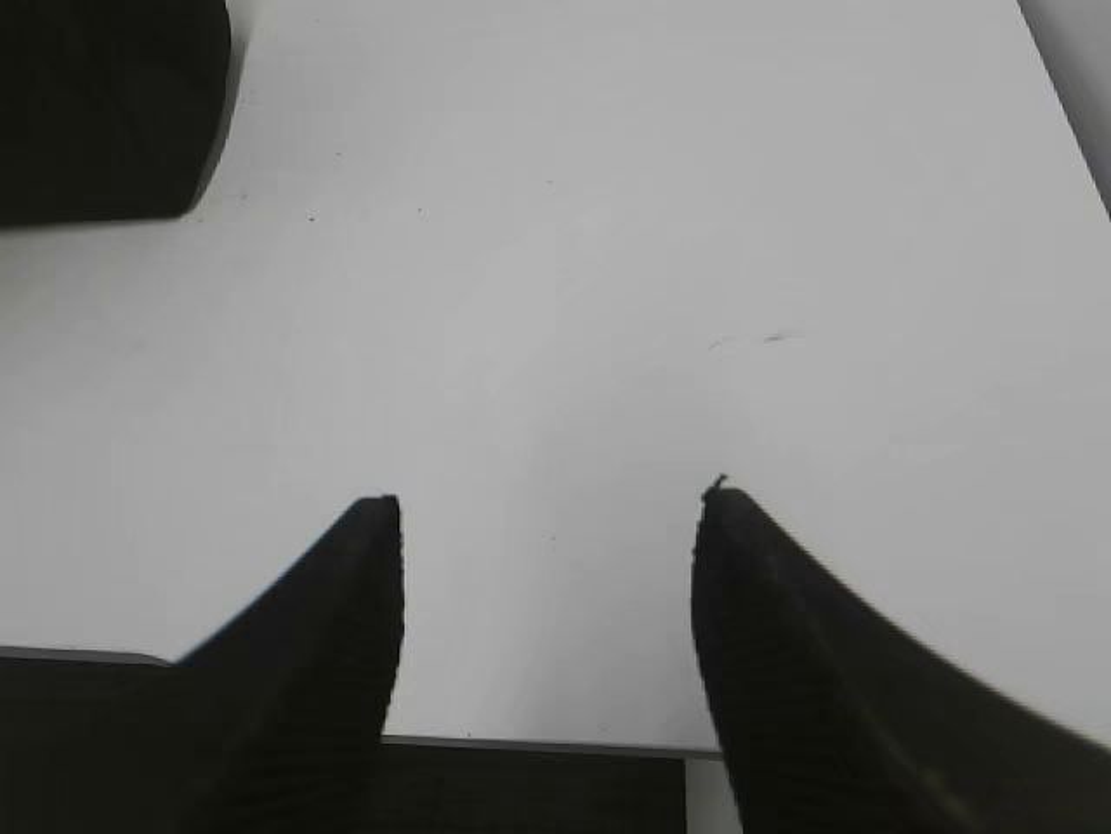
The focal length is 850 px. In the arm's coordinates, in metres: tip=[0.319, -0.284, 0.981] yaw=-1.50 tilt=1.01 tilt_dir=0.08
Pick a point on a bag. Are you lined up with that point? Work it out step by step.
Bag: pixel (106, 106)
Where the gripper would land if lowered straight down: (554, 784)
Gap right in the image ≈ -0.193 m
Gap up in the image ≈ 0.269 m
Image right, in the arm's axes = (cos(yaw), sin(yaw)) = (cos(-1.50), sin(-1.50)) = (0.071, -0.997)
Image up, in the arm's axes = (-sin(yaw), cos(yaw)) = (0.997, 0.071)
Move = gap right × image right + gap up × image up = -0.193 × (0.071, -0.997) + 0.269 × (0.997, 0.071) = (0.254, 0.212) m
Goal = tip + move = (0.319, -0.284) + (0.254, 0.212) = (0.573, -0.072) m
Distance to move = √(0.254² + 0.212²) = 0.331 m
Lined up (within 0.02 m)? 0.331 ≥ 0.02, so no
